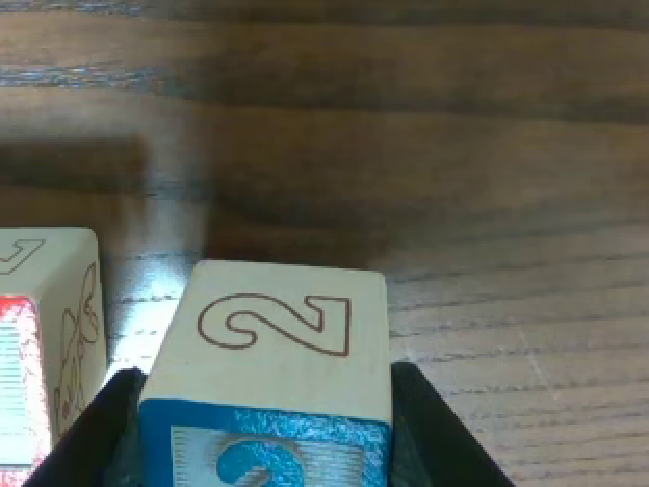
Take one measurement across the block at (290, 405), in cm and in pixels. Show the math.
Physical span ≈ 2.8 cm
Edges: (140, 405), (390, 405)
Apparent span = 390 - 140 = 250 px
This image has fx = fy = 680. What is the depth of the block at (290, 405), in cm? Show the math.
Depth = focal length · physical span / apparent span = 680 · 2.8 / 250 = 7.6 cm
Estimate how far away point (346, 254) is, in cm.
11.8
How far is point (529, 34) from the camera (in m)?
0.109
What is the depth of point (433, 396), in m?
0.083
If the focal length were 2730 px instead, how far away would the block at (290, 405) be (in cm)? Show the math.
Depth = focal length · physical span / apparent span = 2730 · 2.8 / 250 = 30.6 cm
